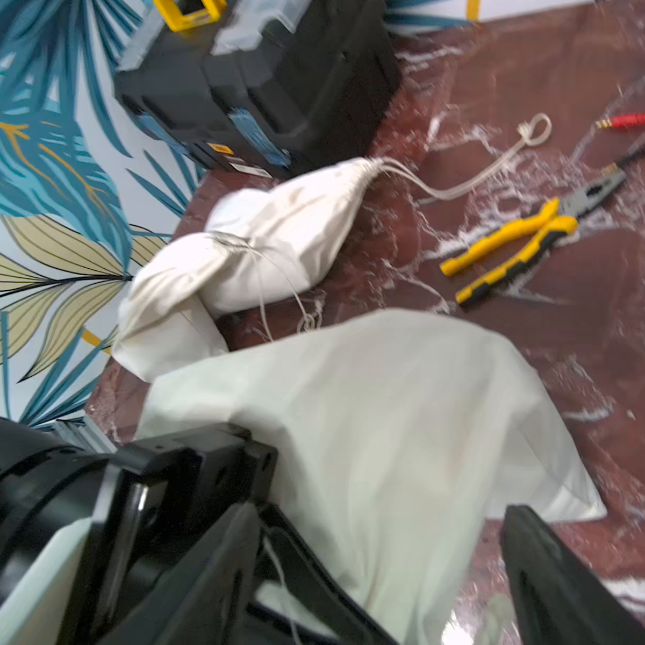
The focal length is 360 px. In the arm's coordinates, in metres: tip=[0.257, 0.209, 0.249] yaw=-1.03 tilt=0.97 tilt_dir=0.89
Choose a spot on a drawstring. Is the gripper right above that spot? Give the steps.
Drawstring: at (456, 193)
Where the gripper would land: (511, 504)
Offset right in the picture ≈ -0.018 m
Offset up in the picture ≈ 0.298 m
Picture right, in the arm's axes = (cos(yaw), sin(yaw)) = (cos(-1.03), sin(-1.03)) = (0.515, -0.857)
Picture up, in the arm's axes = (-sin(yaw), cos(yaw)) = (0.857, 0.515)
Move = offset right × picture right + offset up × picture up = -0.018 × (0.515, -0.857) + 0.298 × (0.857, 0.515) = (0.246, 0.169) m
Target = tip + move = (0.257, 0.209) + (0.246, 0.169) = (0.503, 0.378) m
Distance to move = √(0.246² + 0.169²) = 0.298 m
Lined up (within 0.02 m)? 0.298 ≥ 0.02, so no
